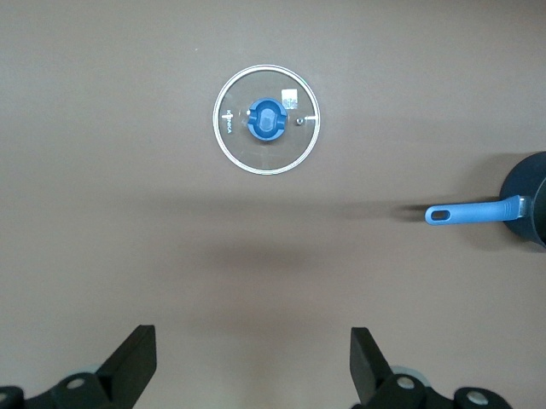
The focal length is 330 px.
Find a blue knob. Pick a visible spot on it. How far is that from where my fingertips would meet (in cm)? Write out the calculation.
Where the fingertips would meet: pixel (254, 333), depth ≈ 16.4 cm
Blue knob: pixel (268, 112), depth ≈ 48.6 cm
Ahead = object depth - fingertip depth = 48.6 - 16.4 = 32.2 cm
Right of the fingertips ≈ -0.1 cm
Down from the fingertips ≈ -20.3 cm
Total distance = √(ahead² + right² + down²) = √(32.2² + (-0.1)² + (-20.3)²) = 38.1 cm
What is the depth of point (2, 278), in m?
0.58
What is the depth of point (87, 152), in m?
0.54
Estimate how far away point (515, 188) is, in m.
0.54
